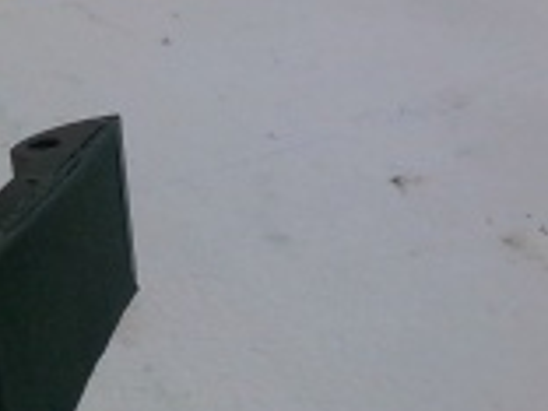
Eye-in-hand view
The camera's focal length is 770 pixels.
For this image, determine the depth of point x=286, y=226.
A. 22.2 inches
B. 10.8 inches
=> B.
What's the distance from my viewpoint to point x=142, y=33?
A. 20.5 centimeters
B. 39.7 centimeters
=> B.
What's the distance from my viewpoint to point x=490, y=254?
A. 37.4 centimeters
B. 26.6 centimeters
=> B.
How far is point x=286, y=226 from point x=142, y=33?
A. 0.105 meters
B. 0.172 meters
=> B.
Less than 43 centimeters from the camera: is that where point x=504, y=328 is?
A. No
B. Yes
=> B.
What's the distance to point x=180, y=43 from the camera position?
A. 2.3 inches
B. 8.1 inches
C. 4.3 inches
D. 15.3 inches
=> D.
